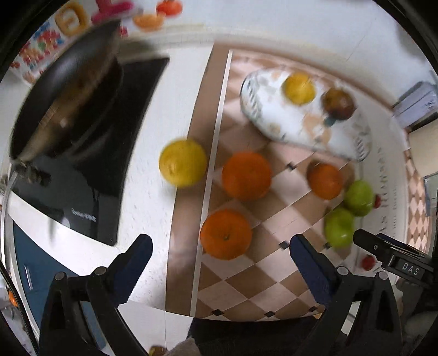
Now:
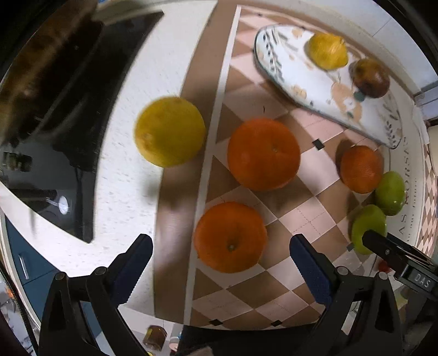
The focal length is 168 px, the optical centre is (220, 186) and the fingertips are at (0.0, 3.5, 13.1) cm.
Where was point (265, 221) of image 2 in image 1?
[251, 225]
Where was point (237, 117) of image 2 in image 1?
[229, 150]
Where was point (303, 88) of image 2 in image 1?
[278, 124]
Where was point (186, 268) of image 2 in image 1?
[193, 263]
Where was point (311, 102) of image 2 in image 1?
[283, 136]
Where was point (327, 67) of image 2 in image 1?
[300, 102]
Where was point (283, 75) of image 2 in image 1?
[262, 116]
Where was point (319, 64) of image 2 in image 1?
[293, 100]
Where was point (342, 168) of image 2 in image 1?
[312, 183]
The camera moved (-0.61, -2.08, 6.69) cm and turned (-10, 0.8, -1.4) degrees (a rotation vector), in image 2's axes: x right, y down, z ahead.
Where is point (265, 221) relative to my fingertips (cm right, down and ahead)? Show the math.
Same point in image 1: (251, 225)
Lens distortion: small
With the camera's turn undone = (251, 225) rotated by (10, -0.8, 1.4) degrees = (247, 196)
Parallax in y = 196 - 221 = -25 px
Pixels from centre = 196 - 186 = 10 px
Depth = (focal length * move down - pixels from centre * move ahead) / parallax = (168 * (-2.08) - 10 * 6.69) / (-25) = (-349.44 - 66.9) / (-25) = -416.34 / (-25) = 16.7 cm
Right of the camera ~ 4.6 cm
Down from the camera ~ 3.6 cm
Offset = (right, down, depth) - fingertips = (4.6, 3.6, 16.7) - (0.0, 3.5, 13.1) = (4.6, 0.1, 3.6) cm
Between the fingers? no
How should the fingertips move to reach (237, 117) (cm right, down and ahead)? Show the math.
Same point in image 1: (229, 150)
Lens distortion: small
With the camera's turn undone = (229, 150) rotated by (10, -0.8, 1.4) degrees = (228, 118)
Parallax in x = 228 - 237 = -9 px, too small to triangulate
Depth by eye ~ 17.0 cm
Right of the camera ~ 1.8 cm
Down from the camera ~ -7.4 cm
Offset = (right, down, depth) - fingertips = (1.8, -7.4, 17.0) - (0.0, 3.5, 13.1) = (1.8, -10.9, 3.9) cm
Between the fingers? no
